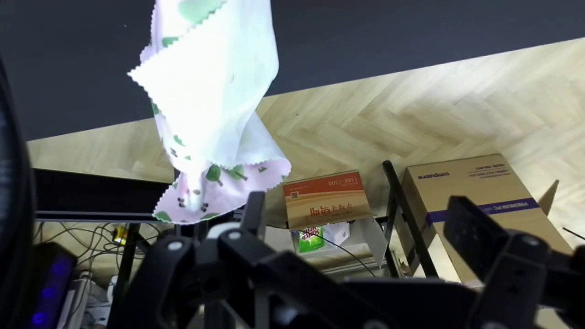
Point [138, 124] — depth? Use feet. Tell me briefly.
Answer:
About 4.7 feet.
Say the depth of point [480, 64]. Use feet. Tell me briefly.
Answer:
Estimated at 4.7 feet.
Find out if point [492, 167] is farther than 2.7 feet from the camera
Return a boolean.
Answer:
true
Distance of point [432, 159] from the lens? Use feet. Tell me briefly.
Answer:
About 6.2 feet from the camera.
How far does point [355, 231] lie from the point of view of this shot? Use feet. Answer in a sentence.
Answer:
The depth is 6.5 feet.
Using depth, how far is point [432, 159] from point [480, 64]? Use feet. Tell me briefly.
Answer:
Approximately 2.0 feet.
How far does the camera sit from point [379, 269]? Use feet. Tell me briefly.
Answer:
Around 7.4 feet.
